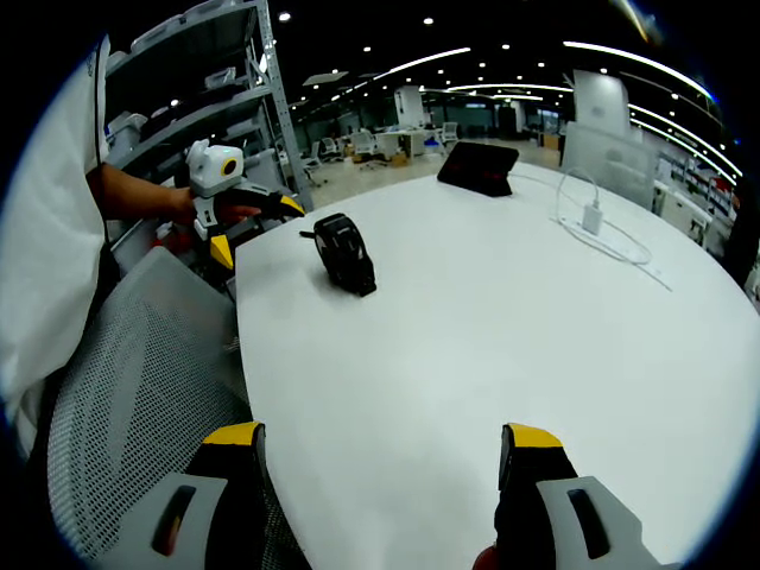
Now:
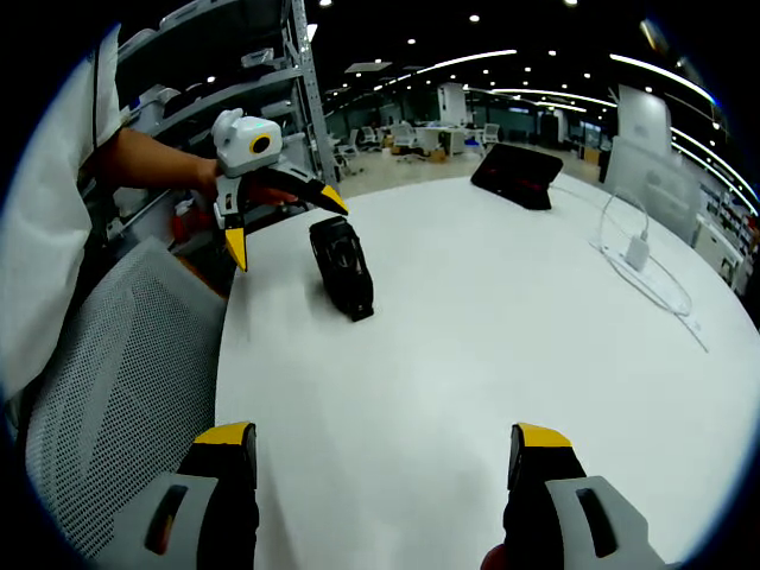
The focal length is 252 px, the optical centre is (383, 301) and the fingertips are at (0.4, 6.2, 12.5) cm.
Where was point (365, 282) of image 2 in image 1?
[367, 264]
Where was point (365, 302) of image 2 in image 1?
[368, 280]
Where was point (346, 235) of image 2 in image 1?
[348, 226]
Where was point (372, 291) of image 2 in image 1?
[373, 272]
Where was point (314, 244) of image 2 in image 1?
[319, 236]
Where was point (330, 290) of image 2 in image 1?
[335, 275]
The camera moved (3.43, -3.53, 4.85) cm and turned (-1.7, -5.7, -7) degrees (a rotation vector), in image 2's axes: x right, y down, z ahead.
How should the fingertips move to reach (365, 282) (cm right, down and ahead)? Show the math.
Same point in image 1: (367, 264)
Lens distortion: small
With the camera's turn undone = (367, 264) rotated by (1.7, 5.7, 7) degrees = (397, 256)
Disparity in x = 397 - 365 = 32 px
Pixels from centre = 397 - 383 = 14 px
Depth = (focal length * move right - pixels from centre * move ahead) / disparity = (252 * 3.43 - 14 * 4.85) / 32 = (864.36 - 67.9) / 32 = 796.46 / 32 = 24.9 cm
Right of the camera = (x - centre x) * depth / focal length = (365 - 383) * 24.9 / 252 = -1.8 cm
Down from the camera = (y - centre y) * depth / focal length = (282 - 301) * 24.9 / 252 = -1.9 cm
From the fingertips = (right, down, depth) - fingertips = (-1.8, -1.9, 24.9) - (0.4, 6.2, 12.5) = (-2.2, -8.1, 12.4) cm
Between the fingers? no
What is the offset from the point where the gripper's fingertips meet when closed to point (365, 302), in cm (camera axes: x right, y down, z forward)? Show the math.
Same point in image 1: (368, 280)
Lens distortion: small
With the camera's turn undone = (368, 280) rotated by (1.7, 5.7, 7) degrees = (396, 272)
Disparity in x = 396 - 365 = 31 px
Pixels from centre = 396 - 383 = 13 px
Depth = (focal length * move right - pixels from centre * move ahead) / disparity = (252 * 3.43 - 13 * 4.85) / 31 = (864.36 - 63.05) / 31 = 801.31 / 31 = 25.8 cm
Right of the camera = (x - centre x) * depth / focal length = (365 - 383) * 25.8 / 252 = -1.8 cm
Down from the camera = (y - centre y) * depth / focal length = (302 - 301) * 25.8 / 252 = 0.1 cm
From the fingertips = (right, down, depth) - fingertips = (-1.8, 0.1, 25.8) - (0.4, 6.2, 12.5) = (-2.2, -6.1, 13.3) cm
Between the fingers? no
